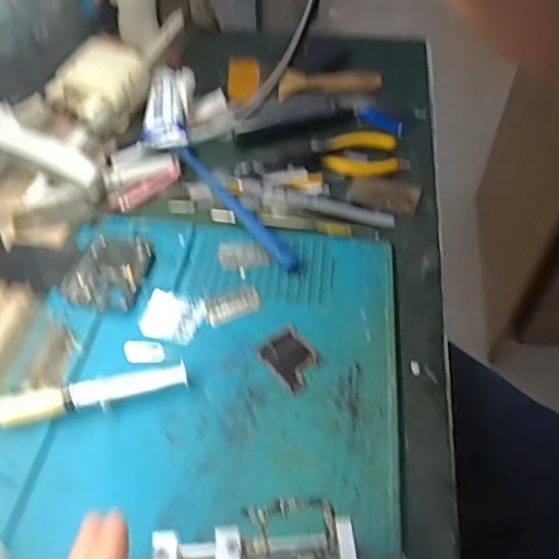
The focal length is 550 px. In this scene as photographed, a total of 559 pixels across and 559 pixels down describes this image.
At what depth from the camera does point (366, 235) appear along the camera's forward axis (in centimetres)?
44.1

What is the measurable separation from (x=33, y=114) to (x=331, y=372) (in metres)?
0.382

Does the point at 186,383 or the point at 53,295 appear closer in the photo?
the point at 186,383

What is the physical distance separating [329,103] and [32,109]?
0.287 metres

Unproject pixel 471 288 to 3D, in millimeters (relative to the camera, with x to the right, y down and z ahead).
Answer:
(407, 20, 1176)

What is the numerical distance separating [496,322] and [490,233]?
22.4 cm

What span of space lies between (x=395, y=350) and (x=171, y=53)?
1.467 ft

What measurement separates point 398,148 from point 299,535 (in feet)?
1.233

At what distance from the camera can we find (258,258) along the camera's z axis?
426 mm

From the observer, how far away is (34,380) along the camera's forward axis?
1.173 feet

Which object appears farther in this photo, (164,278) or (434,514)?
(164,278)

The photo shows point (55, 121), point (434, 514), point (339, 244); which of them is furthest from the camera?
point (55, 121)

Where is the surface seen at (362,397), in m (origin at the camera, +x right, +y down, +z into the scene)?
(0.052, 0.074, 0.349)

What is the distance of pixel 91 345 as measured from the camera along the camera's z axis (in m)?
0.376

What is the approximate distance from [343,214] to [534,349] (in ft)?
3.199

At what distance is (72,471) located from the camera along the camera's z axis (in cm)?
31.7

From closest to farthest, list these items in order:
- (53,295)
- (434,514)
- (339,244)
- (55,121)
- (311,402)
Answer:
(434,514) < (311,402) < (53,295) < (339,244) < (55,121)

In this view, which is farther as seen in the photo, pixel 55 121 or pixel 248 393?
pixel 55 121

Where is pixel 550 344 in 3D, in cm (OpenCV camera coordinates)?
(60.7, 14.5, 124.4)

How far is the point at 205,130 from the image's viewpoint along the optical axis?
53.5cm

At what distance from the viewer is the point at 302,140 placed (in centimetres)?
53.3

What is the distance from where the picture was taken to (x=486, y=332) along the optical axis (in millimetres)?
1215

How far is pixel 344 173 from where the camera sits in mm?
501
